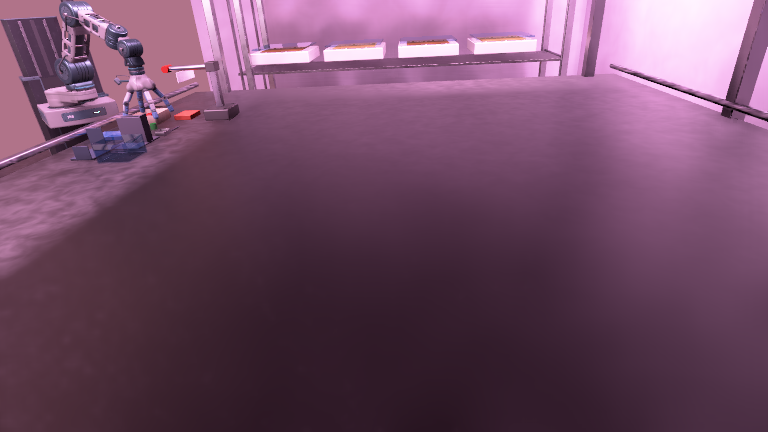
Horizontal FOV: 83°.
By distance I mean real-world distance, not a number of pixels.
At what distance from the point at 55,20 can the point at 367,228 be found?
2.171 metres

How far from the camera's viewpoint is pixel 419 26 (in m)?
4.325

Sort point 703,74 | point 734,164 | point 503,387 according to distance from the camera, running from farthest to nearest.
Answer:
point 703,74
point 734,164
point 503,387

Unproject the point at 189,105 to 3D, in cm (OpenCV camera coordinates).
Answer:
(-105.3, -59.8, 236.1)

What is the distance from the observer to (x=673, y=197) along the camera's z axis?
3.422 ft

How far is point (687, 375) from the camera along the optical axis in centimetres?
56.9

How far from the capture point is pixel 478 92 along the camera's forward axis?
2.276m

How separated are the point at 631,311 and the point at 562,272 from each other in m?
0.132

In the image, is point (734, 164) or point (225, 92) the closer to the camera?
point (734, 164)

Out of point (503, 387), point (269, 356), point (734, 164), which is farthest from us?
point (734, 164)

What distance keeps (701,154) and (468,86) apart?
4.434ft

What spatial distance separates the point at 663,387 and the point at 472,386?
240mm

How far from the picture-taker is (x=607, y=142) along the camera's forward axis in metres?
1.437

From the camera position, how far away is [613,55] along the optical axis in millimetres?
3646

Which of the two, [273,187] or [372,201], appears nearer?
[372,201]

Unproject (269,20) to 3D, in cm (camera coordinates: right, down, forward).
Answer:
(-114.6, -195.7, 436.8)

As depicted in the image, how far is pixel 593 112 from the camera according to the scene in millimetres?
1791

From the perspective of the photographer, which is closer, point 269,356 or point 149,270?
point 269,356

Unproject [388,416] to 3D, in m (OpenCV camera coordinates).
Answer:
(0.006, 0.246, 0.536)

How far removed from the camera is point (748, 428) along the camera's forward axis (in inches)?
19.58

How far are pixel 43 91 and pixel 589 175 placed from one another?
98.62 inches

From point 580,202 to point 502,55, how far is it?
3.044 metres

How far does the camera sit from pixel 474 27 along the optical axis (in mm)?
4305
